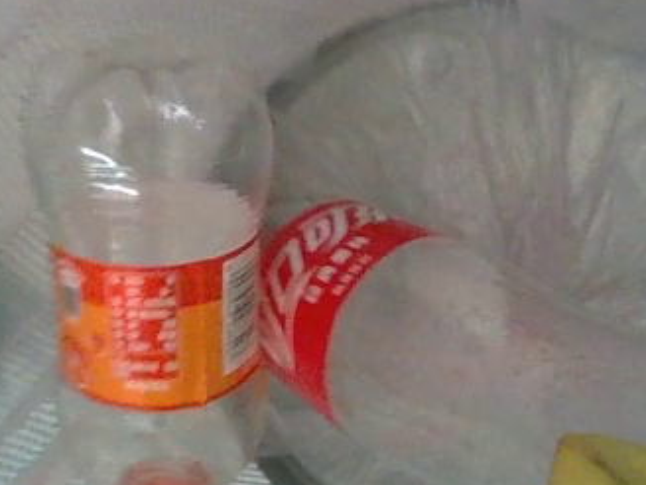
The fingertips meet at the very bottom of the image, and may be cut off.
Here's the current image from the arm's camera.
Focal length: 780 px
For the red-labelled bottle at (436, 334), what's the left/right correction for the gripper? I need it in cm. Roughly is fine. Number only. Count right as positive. 5
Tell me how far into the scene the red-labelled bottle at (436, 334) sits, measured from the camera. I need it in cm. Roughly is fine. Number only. 19
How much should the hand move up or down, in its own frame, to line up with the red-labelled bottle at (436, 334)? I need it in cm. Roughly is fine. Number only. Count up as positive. -4
